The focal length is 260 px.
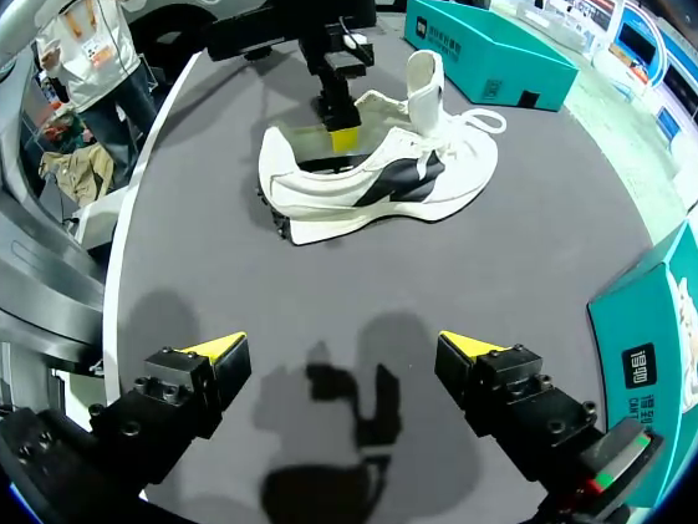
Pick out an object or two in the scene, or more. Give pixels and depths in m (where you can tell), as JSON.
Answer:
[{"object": "laces", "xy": [475, 118]}, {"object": "shoe", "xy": [361, 186], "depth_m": 0.222}, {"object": "tongue", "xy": [424, 82]}]

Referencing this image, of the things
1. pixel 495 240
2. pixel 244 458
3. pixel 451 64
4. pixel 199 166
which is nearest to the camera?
pixel 244 458

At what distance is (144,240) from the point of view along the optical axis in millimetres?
292

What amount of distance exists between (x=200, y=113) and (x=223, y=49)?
39.6cm

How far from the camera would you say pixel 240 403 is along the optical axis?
8.59 inches

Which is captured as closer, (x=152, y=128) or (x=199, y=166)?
(x=199, y=166)

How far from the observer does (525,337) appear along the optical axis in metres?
0.236

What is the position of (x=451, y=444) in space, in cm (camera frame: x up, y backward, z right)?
(-18.0, -19.8, 9.9)

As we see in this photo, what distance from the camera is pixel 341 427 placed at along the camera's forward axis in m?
0.211

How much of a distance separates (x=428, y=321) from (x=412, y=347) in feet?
0.101

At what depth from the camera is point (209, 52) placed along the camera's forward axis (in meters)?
0.109

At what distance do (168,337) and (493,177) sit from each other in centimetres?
46.6

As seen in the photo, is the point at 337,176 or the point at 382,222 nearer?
the point at 337,176

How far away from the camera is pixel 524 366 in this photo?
0.220 ft

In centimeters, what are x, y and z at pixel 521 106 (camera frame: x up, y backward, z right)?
(32.0, -39.7, 37.2)

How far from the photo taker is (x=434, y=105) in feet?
0.587

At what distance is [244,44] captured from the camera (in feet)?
0.356

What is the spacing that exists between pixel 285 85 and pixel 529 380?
551 mm
